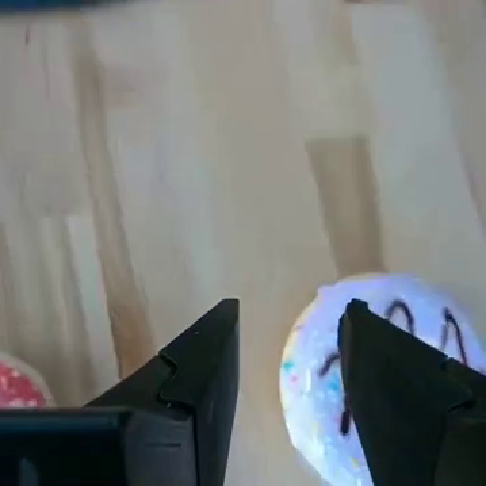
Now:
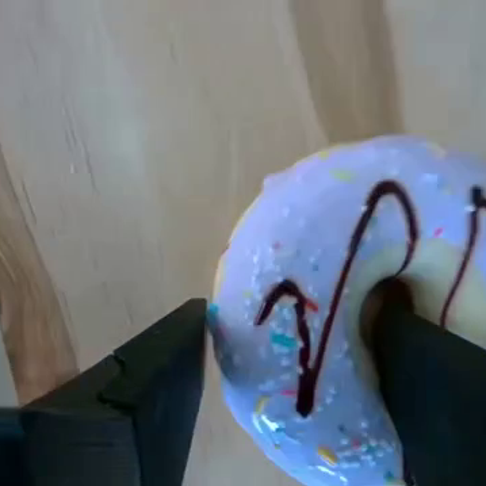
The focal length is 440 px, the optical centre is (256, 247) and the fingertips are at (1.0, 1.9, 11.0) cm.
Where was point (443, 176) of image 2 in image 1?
[427, 299]
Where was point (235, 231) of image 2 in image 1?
[301, 318]
